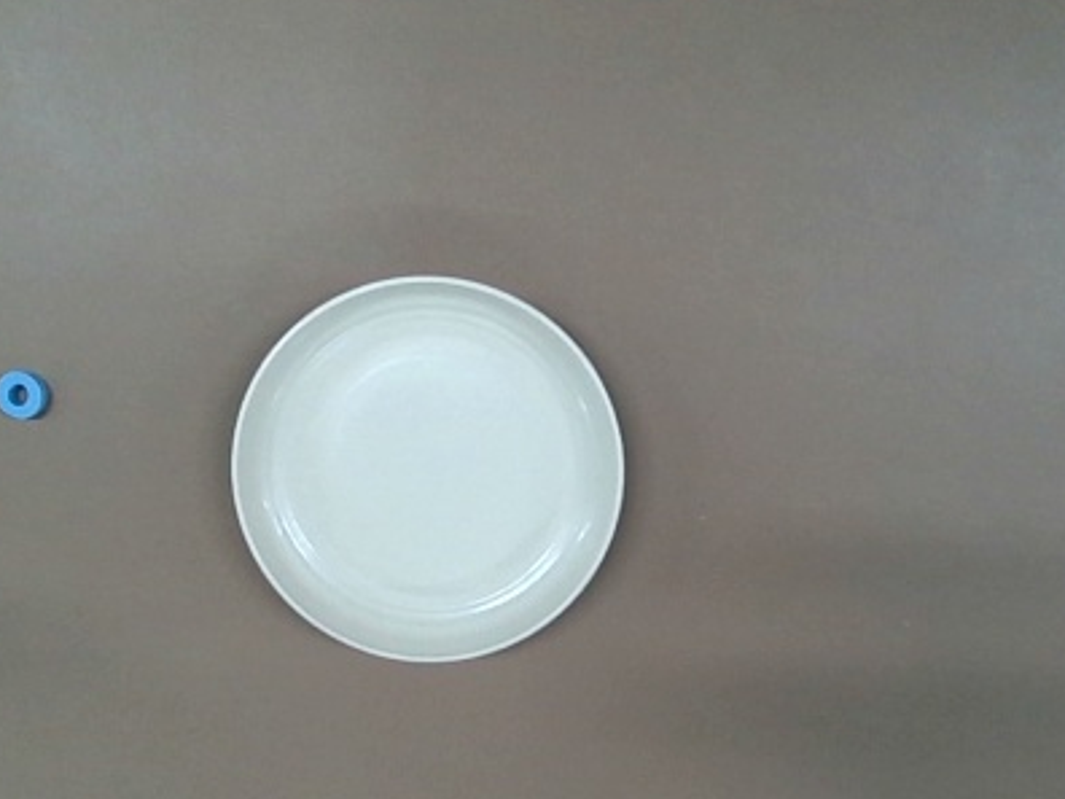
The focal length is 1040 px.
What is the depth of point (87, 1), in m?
0.516
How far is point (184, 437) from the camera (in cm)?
55.2
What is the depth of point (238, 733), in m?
0.580
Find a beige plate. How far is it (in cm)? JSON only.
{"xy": [428, 469], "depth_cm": 54.7}
